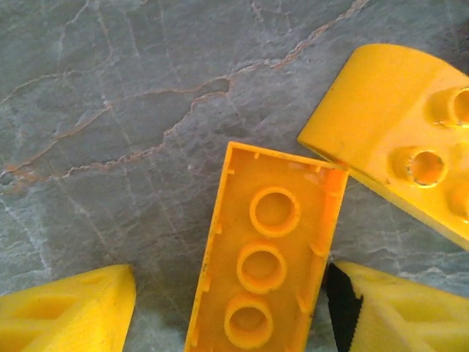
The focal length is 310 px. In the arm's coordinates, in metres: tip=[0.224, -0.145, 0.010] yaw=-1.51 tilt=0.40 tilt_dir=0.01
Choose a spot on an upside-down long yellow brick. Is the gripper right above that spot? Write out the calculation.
Upside-down long yellow brick: pixel (269, 266)
Going straight down, the gripper lands at: (226, 279)
Gap right in the picture ≈ 0.012 m
Gap up in the picture ≈ 0.008 m
Picture right, in the arm's axes = (cos(yaw), sin(yaw)) = (cos(-1.51), sin(-1.51)) = (0.061, -0.998)
Picture up, in the arm's axes = (-sin(yaw), cos(yaw)) = (0.998, 0.061)
Move = gap right × picture right + gap up × picture up = 0.012 × (0.061, -0.998) + 0.008 × (0.998, 0.061) = (0.009, -0.011) m
Target = tip + move = (0.224, -0.145) + (0.009, -0.011) = (0.233, -0.156) m
Length of the move = √(0.009² + (-0.011)²) = 0.014 m
Lined up (within 0.02 m)? 0.014 < 0.02, so yes
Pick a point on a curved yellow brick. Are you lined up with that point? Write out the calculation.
Curved yellow brick: pixel (401, 142)
Going straight down, the gripper lands at: (226, 279)
Gap right in the picture ≈ 0.042 m
Gap up in the picture ≈ 0.041 m
Picture right, in the arm's axes = (cos(yaw), sin(yaw)) = (cos(-1.51), sin(-1.51)) = (0.061, -0.998)
Picture up, in the arm's axes = (-sin(yaw), cos(yaw)) = (0.998, 0.061)
Move = gap right × picture right + gap up × picture up = 0.042 × (0.061, -0.998) + 0.041 × (0.998, 0.061) = (0.043, -0.039) m
Target = tip + move = (0.224, -0.145) + (0.043, -0.039) = (0.267, -0.184) m
Length of the move = √(0.043² + (-0.039)²) = 0.058 m
Lined up (within 0.02 m)? 0.058 ≥ 0.02, so no
